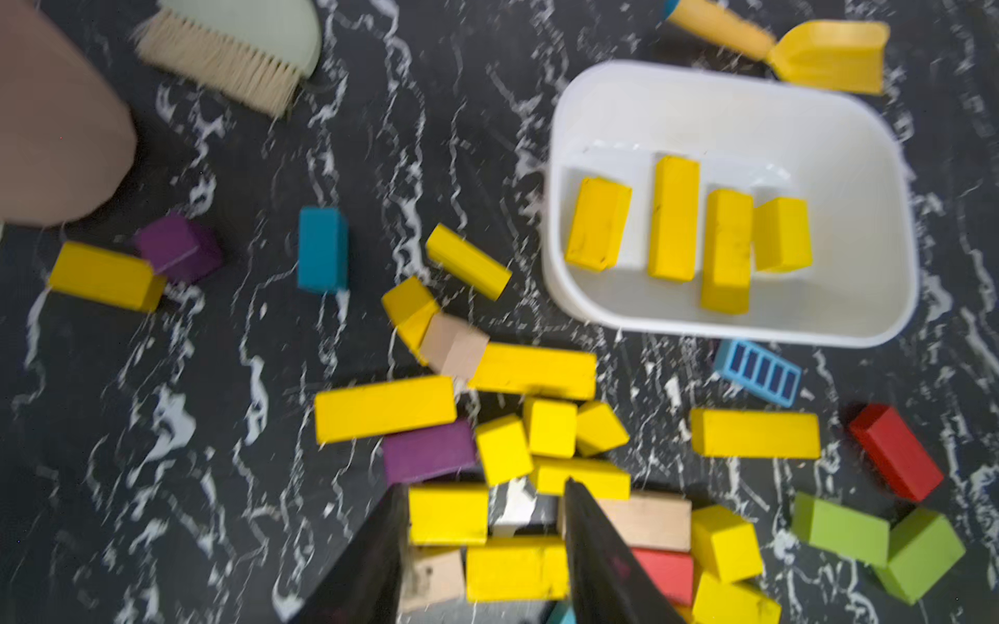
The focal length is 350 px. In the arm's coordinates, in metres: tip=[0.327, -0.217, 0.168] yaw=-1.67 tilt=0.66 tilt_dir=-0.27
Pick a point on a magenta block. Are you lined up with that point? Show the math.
Magenta block: at (424, 453)
Spot straight below the gripper: (461, 425)
Error right in the picture ≈ -0.023 m
Error up in the picture ≈ -0.016 m
Picture right, in the arm's axes = (cos(yaw), sin(yaw)) = (cos(-1.67), sin(-1.67)) = (-0.099, -0.995)
Picture up, in the arm's axes = (-sin(yaw), cos(yaw)) = (0.995, -0.099)
Move = error right * picture right + error up * picture up = -0.023 * (-0.099, -0.995) + (-0.016) * (0.995, -0.099) = (-0.014, 0.024) m
Goal = tip + move = (0.327, -0.217) + (-0.014, 0.024) = (0.313, -0.193) m
Length of the move = sqrt((-0.014)^2 + 0.024^2) = 0.028 m
Lined up (within 0.02 m)? 0.028 >= 0.02, so no
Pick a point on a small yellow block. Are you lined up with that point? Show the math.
Small yellow block: at (601, 204)
Spot straight below the gripper: (461, 425)
Error right in the picture ≈ 0.096 m
Error up in the picture ≈ 0.141 m
Picture right, in the arm's axes = (cos(yaw), sin(yaw)) = (cos(-1.67), sin(-1.67)) = (-0.099, -0.995)
Picture up, in the arm's axes = (-sin(yaw), cos(yaw)) = (0.995, -0.099)
Move = error right * picture right + error up * picture up = 0.096 * (-0.099, -0.995) + 0.141 * (0.995, -0.099) = (0.131, -0.109) m
Goal = tip + move = (0.327, -0.217) + (0.131, -0.109) = (0.458, -0.326) m
Length of the move = sqrt(0.131^2 + (-0.109)^2) = 0.170 m
Lined up (within 0.02 m)? 0.170 >= 0.02, so no
